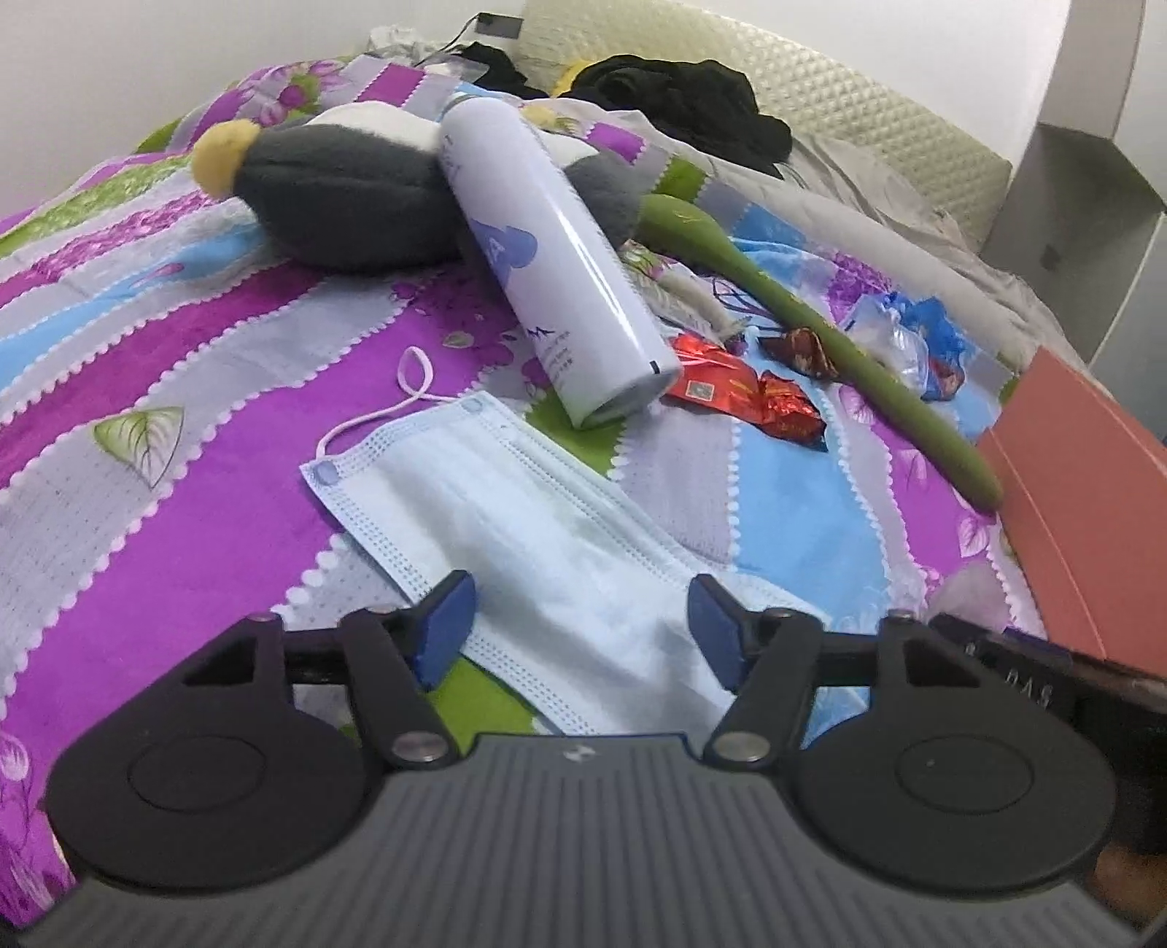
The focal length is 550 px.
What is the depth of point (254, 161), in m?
0.23
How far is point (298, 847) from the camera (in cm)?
3.8
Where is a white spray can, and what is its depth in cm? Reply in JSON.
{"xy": [602, 350], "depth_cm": 24.9}
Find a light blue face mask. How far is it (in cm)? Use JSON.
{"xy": [581, 584], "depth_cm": 17.4}
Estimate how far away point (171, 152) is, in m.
0.51
